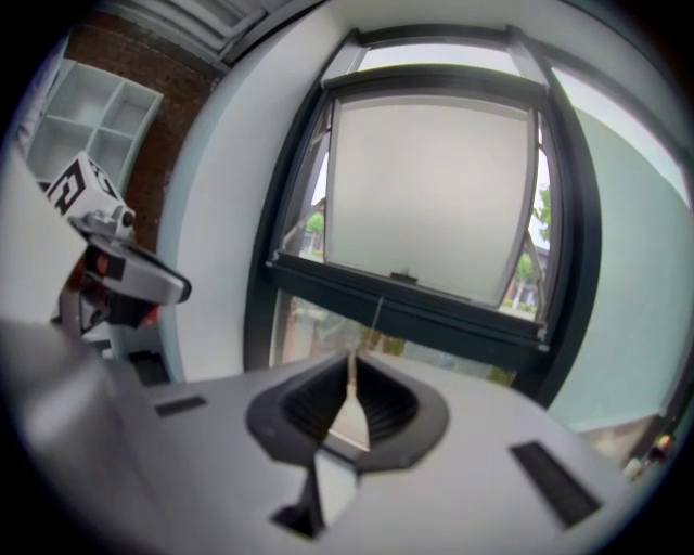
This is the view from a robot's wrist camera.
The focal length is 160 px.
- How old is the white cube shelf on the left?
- Can't tell from the photo.
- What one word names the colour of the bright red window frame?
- Black
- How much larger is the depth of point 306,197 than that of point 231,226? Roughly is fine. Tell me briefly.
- Just about 209 mm.
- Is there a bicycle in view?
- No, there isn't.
